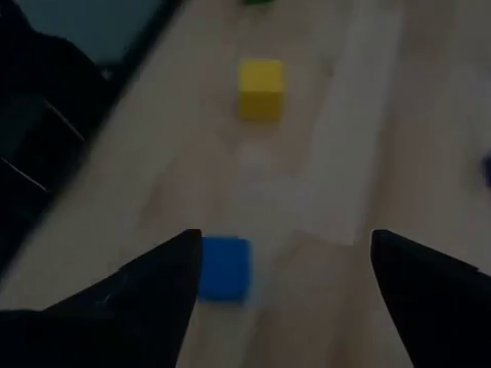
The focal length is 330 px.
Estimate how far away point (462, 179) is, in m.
0.225
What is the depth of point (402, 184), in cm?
22.3
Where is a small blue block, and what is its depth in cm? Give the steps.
Location: (226, 250)
Edge pixels: (224, 237), (224, 301)
Size in the image = 301 - 237 = 64 px
True size: about 3.2 cm
Distance from the camera = focal length * true size / size in the image = 330 * 3.2 / 64 = 16.5 cm
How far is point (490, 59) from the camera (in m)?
0.274
